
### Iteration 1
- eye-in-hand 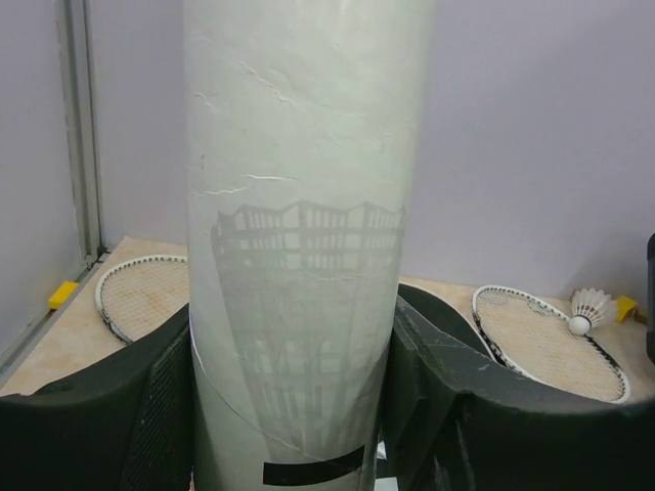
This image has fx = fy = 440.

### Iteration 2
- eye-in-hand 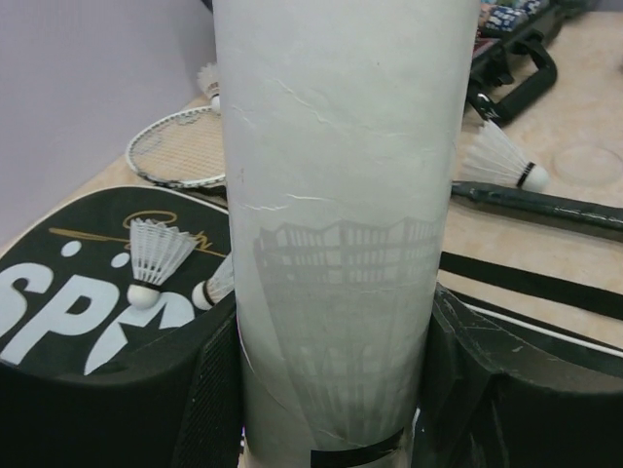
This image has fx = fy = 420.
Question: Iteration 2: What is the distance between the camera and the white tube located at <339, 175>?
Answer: 0.080 metres

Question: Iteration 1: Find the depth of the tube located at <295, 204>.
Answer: 0.082 metres

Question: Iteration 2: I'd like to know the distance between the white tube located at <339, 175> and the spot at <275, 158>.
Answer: 0.013 metres

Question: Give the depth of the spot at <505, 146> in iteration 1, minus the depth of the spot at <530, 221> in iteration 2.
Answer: 0.288 metres

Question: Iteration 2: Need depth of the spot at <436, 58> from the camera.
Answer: 0.077 metres

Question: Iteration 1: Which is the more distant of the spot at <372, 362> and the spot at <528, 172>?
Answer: the spot at <528, 172>

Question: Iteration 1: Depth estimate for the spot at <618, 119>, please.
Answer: 0.642 metres

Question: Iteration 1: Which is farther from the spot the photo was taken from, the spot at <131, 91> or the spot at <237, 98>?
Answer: the spot at <131, 91>

